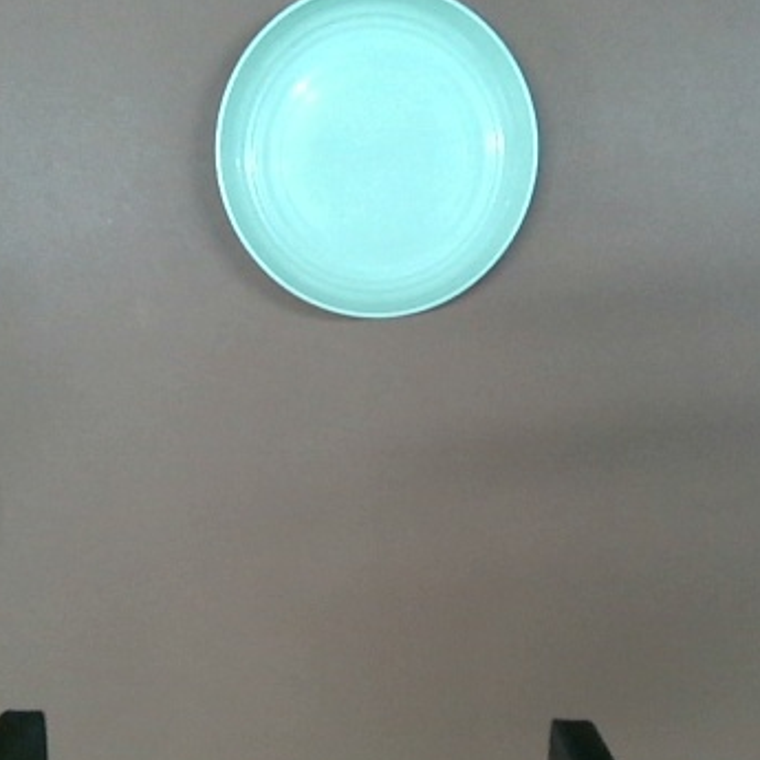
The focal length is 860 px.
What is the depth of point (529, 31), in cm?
53.4
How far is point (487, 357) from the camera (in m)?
0.580
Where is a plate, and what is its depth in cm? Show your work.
Pixel: (377, 117)
Edge pixels: (216, 147), (536, 147)
Apparent size = 536 - 216 = 320 px
Real size ~ 19.7 cm
Depth = focal length * real size / apparent size = 860 * 19.7 / 320 = 52.9 cm
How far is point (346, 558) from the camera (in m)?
0.609
